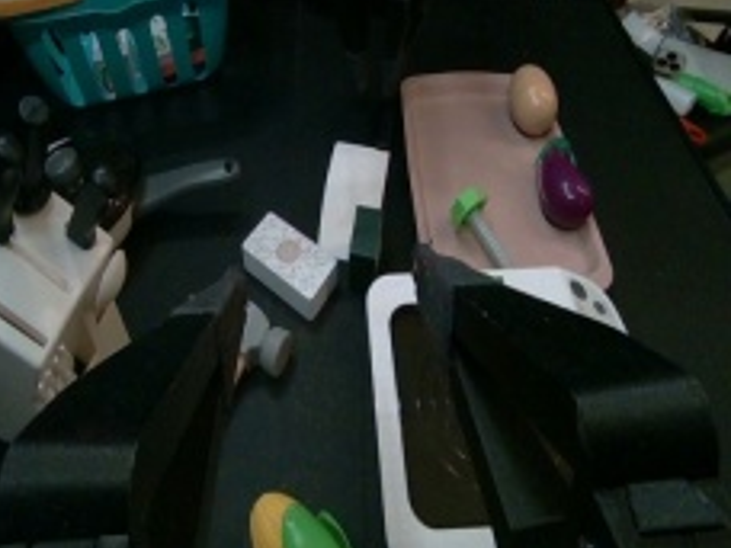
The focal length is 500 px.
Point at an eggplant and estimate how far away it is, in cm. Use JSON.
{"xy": [565, 200], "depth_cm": 39.6}
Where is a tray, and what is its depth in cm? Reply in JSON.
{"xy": [463, 136], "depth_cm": 47.6}
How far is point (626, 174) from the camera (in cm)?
44.8
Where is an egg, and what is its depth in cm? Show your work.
Location: (533, 94)
Opposite edges: (508, 100), (556, 100)
Span in pixels = 556 - 508 = 48 px
Actual span ≈ 4.2 cm
Distance = focal length * actual span / span in pixels = 500 * 4.2 / 48 = 43.8 cm
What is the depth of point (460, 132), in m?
0.48
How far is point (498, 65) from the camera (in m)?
0.54
